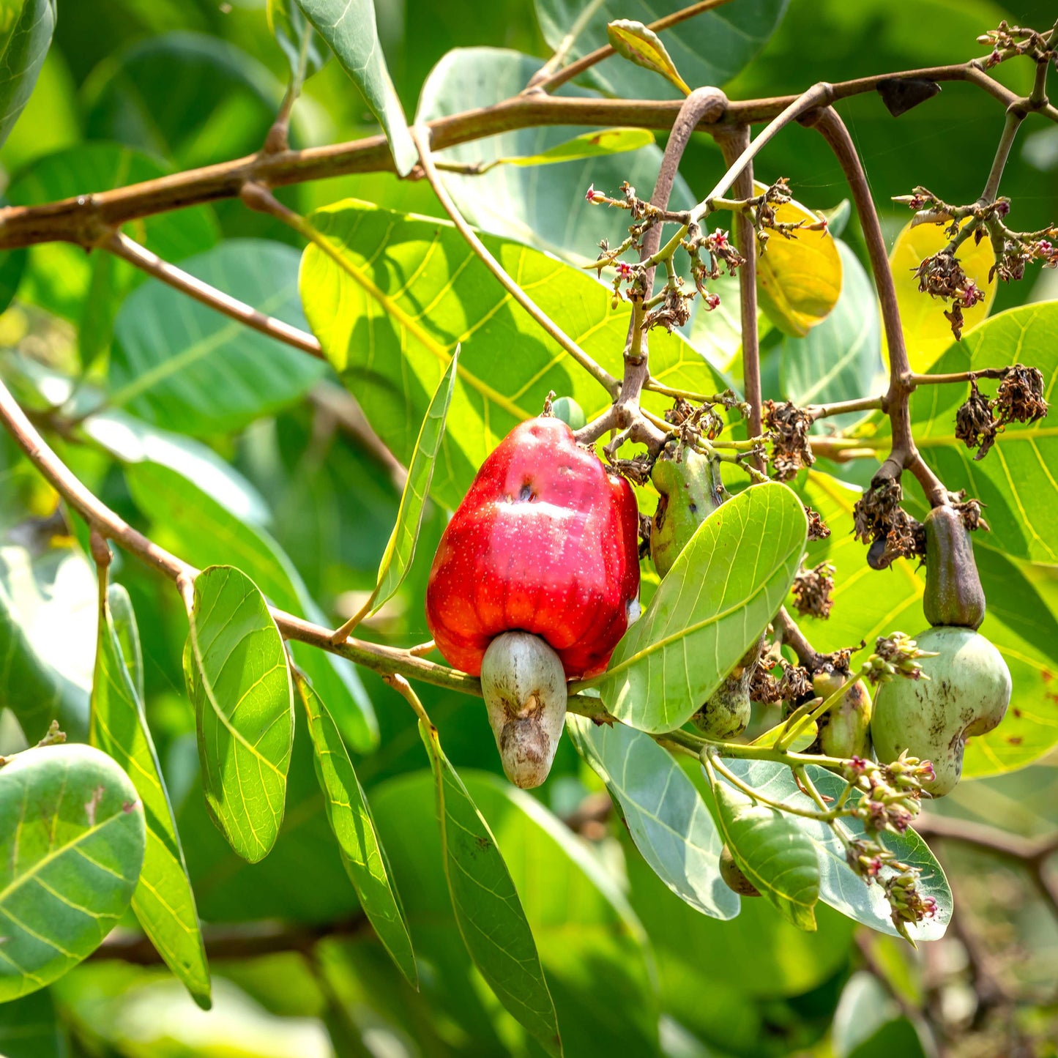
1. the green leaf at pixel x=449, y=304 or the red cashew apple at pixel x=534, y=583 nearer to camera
Going with the red cashew apple.
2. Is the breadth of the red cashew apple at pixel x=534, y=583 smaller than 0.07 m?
Yes
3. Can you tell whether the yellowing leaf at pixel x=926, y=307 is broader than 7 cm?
No
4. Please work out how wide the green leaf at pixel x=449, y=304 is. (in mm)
Roughly 82 mm.
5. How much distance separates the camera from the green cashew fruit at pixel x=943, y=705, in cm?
I'd say 44.6 cm.
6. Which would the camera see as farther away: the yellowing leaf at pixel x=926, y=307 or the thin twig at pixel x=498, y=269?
The yellowing leaf is further away.
